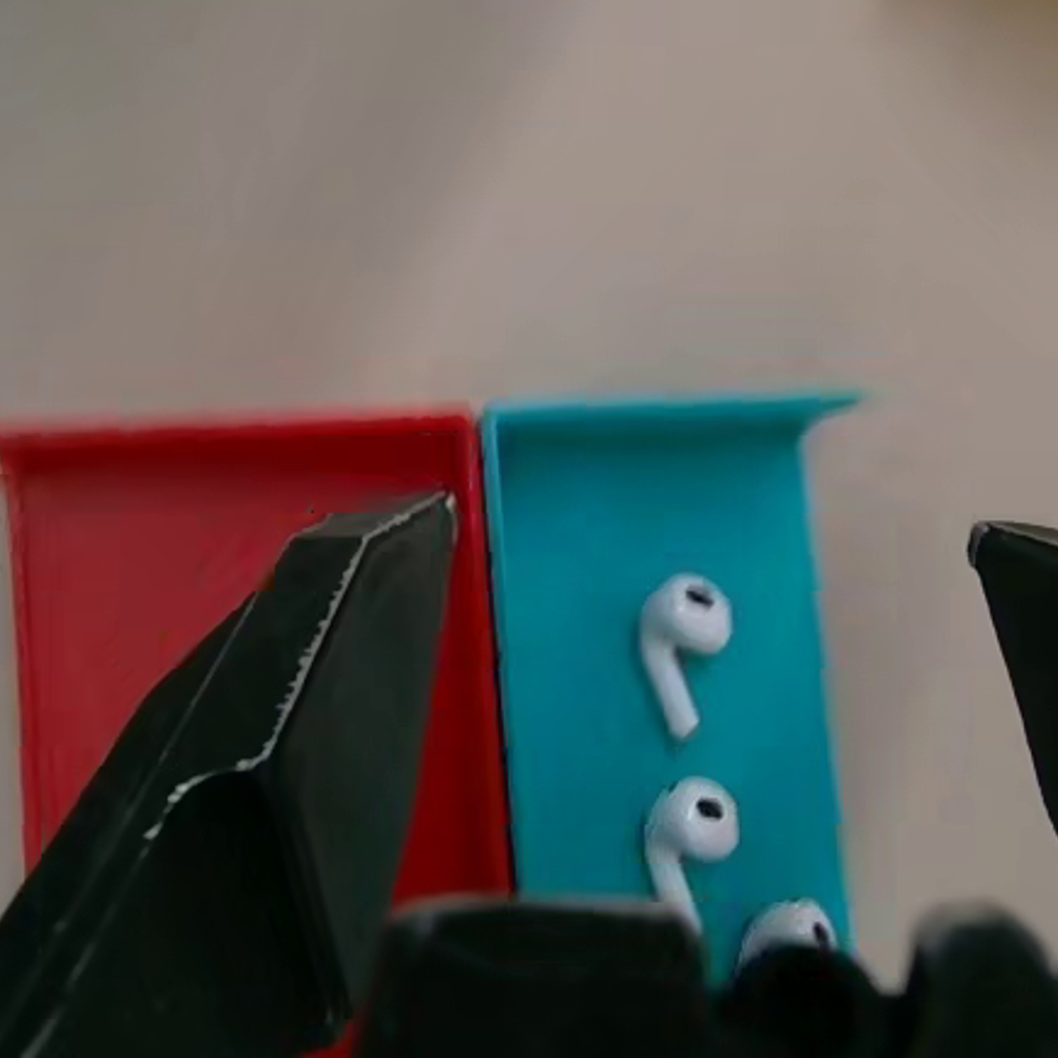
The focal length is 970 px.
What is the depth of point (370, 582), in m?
0.075
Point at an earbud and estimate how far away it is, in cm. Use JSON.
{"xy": [689, 618], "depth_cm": 17.0}
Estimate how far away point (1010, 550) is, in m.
0.097
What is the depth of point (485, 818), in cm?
15.7
